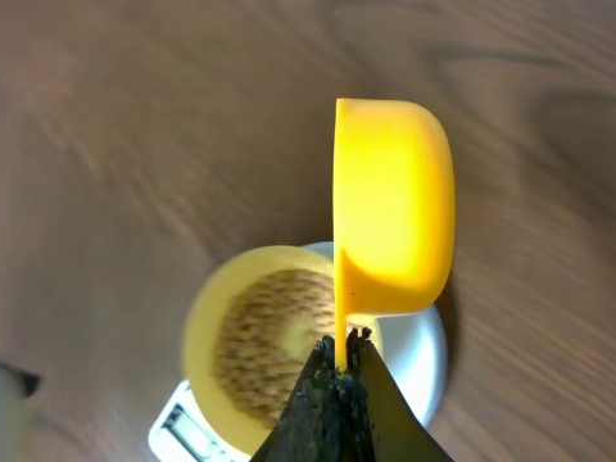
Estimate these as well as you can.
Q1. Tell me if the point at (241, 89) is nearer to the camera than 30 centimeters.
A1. no

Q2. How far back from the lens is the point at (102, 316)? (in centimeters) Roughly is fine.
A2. about 38 centimeters

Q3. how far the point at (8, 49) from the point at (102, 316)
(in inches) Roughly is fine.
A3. about 14 inches

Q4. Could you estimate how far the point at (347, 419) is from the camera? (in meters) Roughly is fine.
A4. about 0.07 meters

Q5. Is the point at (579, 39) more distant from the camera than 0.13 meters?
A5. yes

